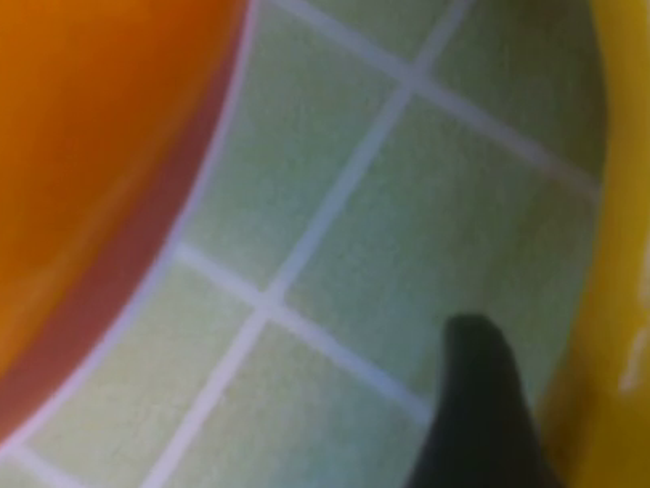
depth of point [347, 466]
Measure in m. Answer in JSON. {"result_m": 0.16}
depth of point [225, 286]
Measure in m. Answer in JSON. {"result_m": 0.16}
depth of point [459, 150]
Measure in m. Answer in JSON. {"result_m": 0.15}
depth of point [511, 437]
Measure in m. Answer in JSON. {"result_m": 0.09}
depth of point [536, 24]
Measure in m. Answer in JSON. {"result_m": 0.15}
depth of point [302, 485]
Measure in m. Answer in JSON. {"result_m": 0.16}
